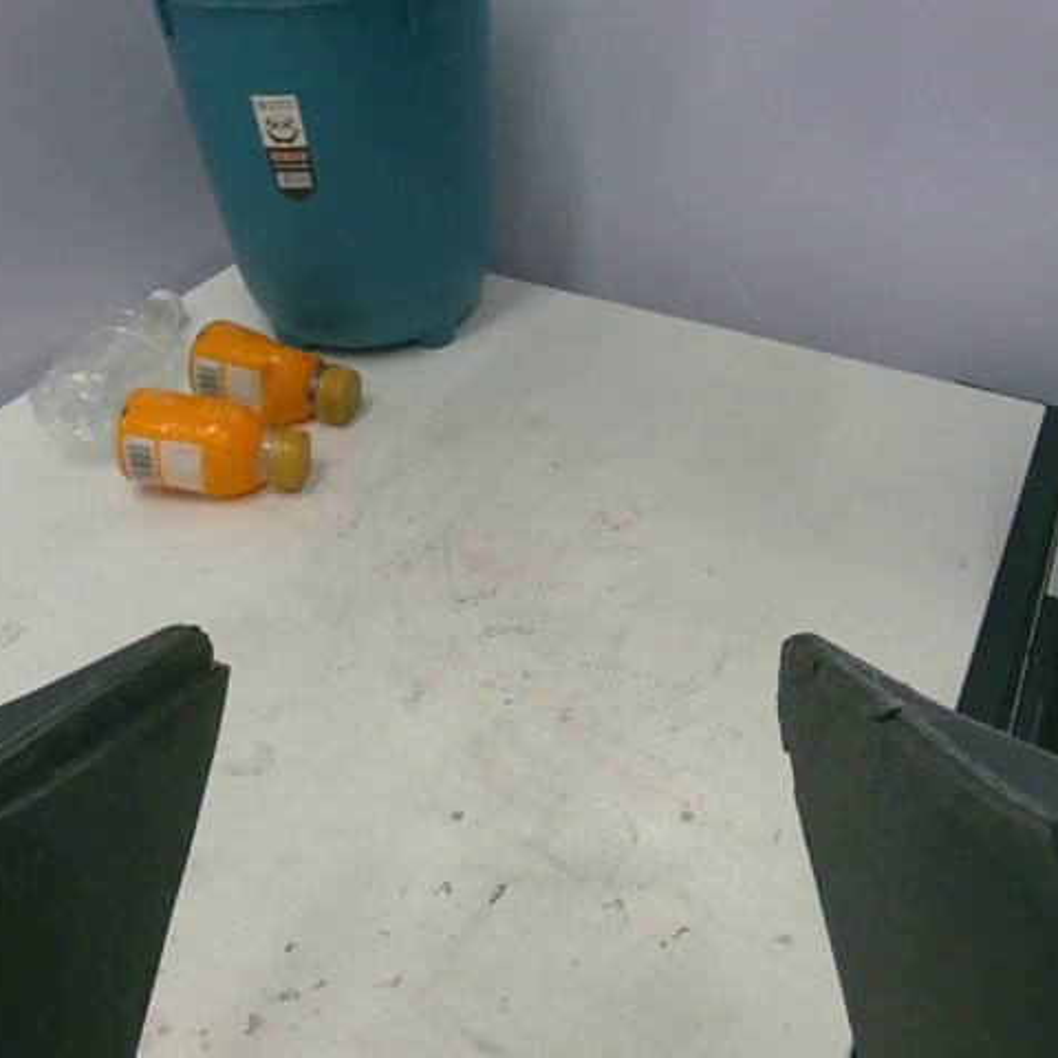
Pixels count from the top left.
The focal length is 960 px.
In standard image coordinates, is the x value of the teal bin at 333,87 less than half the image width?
yes

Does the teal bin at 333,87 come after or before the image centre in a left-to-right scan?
before

